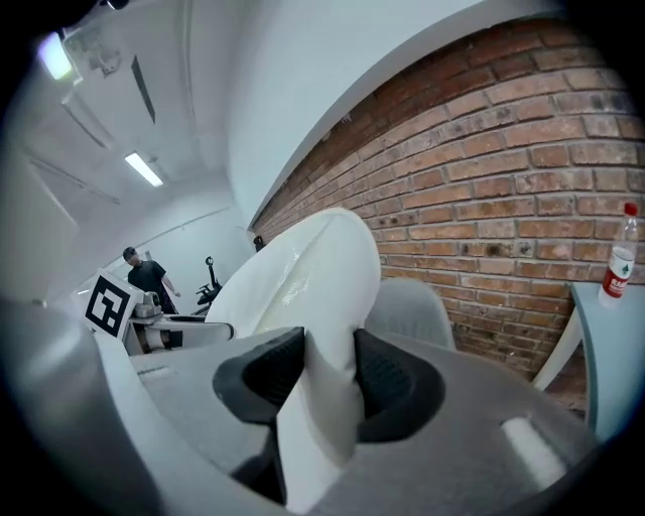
The real-world distance between the spot at (206, 281) and the spot at (268, 215) is approximately 2.53m.
Measured from the camera, the closer of the spot at (334, 157) and the spot at (268, 215) is the spot at (334, 157).
The photo places the spot at (206, 281) at a depth of 2.94m.
In the real scene, the spot at (430, 234) and the spot at (367, 185) are separated by 0.32m, point to point.
The spot at (209, 300) lies at roughly 2.43m from the camera.
Along the camera's viewing axis, the spot at (367, 185) is 0.61m out.
